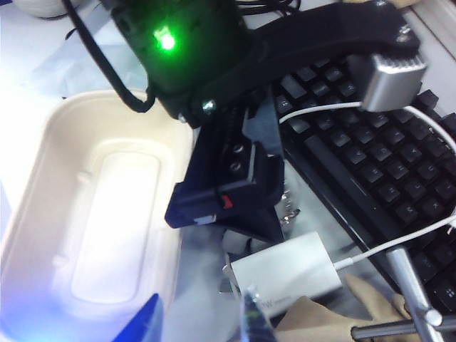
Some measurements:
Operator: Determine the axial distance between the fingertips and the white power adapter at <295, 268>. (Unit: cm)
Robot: 9.4 centimetres.
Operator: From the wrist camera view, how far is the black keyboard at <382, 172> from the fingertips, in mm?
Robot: 216 millimetres.
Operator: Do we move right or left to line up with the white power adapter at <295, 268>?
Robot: Right.
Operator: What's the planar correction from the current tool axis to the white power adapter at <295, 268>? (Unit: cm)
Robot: 5.1 centimetres to the right, 9.4 centimetres down.
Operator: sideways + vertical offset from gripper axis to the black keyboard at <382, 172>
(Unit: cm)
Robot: 12.7 centimetres to the right, 5.8 centimetres down.
